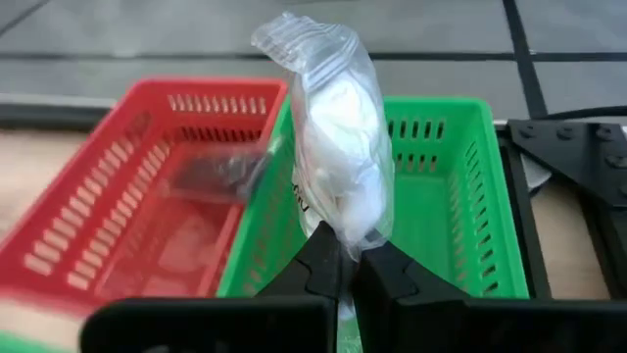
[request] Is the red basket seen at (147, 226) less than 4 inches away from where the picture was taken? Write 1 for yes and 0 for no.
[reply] 0
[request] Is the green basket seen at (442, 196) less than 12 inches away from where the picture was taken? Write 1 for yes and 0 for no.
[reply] 1
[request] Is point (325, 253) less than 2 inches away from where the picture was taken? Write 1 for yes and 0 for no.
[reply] 0
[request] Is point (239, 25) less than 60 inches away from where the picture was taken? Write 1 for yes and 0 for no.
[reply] 0
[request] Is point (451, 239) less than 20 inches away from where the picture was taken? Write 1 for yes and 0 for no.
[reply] 1
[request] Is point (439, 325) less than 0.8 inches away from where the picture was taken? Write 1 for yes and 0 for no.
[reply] 0
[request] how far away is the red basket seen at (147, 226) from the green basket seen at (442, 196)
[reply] 7.7 inches
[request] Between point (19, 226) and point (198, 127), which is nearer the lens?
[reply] Point (19, 226)
